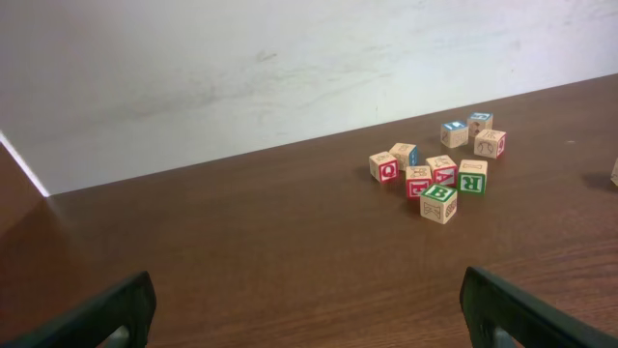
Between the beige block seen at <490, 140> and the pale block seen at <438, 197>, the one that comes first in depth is the pale block.
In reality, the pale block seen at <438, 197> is 4.2 cm wide.
